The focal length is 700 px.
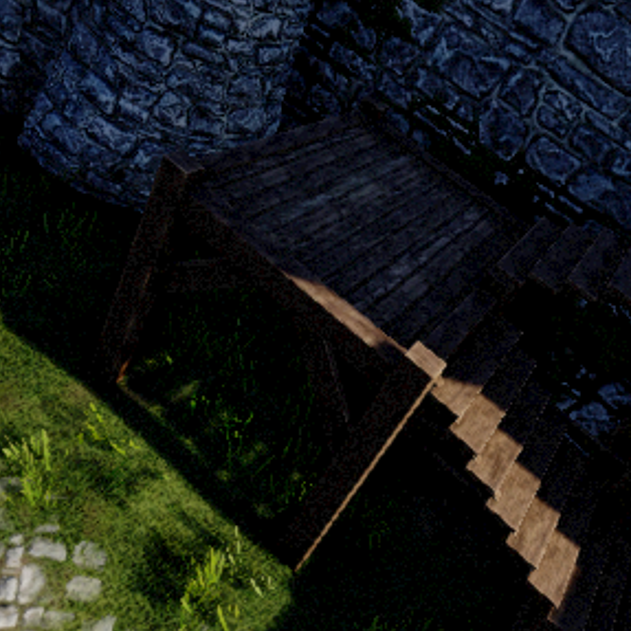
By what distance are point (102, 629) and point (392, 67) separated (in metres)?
8.34

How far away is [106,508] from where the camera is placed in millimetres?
7852

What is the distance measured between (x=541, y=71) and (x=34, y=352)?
7.69 m

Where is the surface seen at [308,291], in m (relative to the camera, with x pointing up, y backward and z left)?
(0.26, -6.42, 0.04)

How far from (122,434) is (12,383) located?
54.7 inches

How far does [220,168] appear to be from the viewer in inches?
286

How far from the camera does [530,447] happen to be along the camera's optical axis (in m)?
7.40

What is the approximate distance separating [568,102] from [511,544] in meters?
6.09

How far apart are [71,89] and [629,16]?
323 inches

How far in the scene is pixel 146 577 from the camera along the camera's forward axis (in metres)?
7.55

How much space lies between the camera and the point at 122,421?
27.7ft

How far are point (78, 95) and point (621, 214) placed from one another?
8278 mm

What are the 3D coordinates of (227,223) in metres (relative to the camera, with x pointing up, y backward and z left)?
(0.91, -6.65, 0.82)

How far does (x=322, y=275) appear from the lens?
6746 millimetres

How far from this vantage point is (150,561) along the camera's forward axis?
7688mm

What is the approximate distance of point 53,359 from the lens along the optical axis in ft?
28.7

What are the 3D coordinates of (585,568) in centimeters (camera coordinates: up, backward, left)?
(-244, -734, -271)

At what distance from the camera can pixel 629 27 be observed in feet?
28.4
